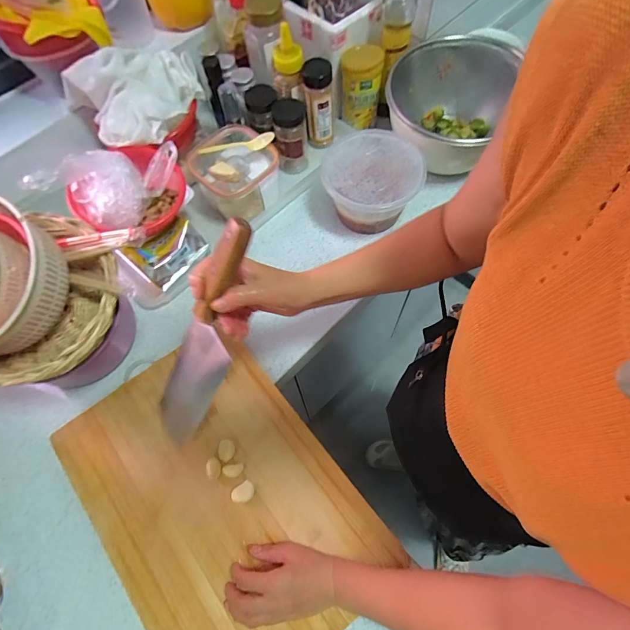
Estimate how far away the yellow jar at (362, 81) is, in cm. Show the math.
Endpoints: (362, 44), (362, 129)
True size ≈ 16.6 cm
Apparent size = 129 - 44 = 85 px
Focal length ≈ 350 px
Depth = focal length × true size / apparent size = 350 × 16.6 / 85 = 68.4 cm
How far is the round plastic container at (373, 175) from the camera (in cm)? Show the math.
Endpoints: (320, 176), (426, 176)
True size ≈ 19.0 cm
Apparent size = 426 - 320 = 106 px
Depth = focal length × true size / apparent size = 350 × 19.0 / 106 = 62.7 cm
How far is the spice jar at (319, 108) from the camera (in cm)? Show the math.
Endpoints: (316, 57), (320, 148)
True size ≈ 17.3 cm
Apparent size = √((320 - 316)² + (148 - 57)²) = 91 px
Depth = focal length × true size / apparent size = 350 × 17.3 / 91 = 66.5 cm
